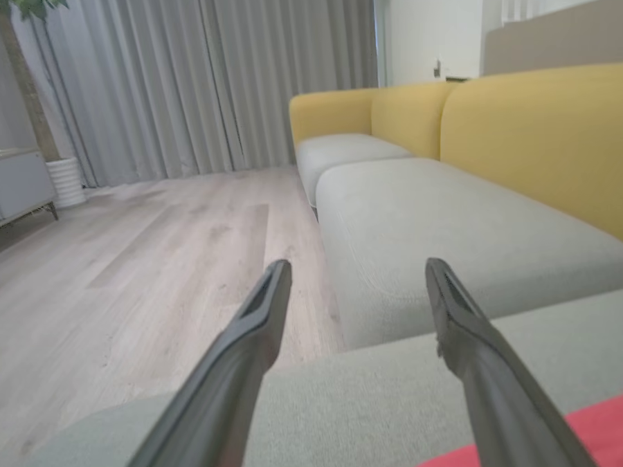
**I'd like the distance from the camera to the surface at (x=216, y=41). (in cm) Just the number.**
315.0

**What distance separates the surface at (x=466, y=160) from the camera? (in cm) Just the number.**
129.6

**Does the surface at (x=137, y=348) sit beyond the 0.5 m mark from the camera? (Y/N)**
Y

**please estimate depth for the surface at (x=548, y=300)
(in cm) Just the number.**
51.8

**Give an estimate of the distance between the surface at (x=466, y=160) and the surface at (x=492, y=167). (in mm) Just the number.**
194

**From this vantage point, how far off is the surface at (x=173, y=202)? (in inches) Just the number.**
103.6

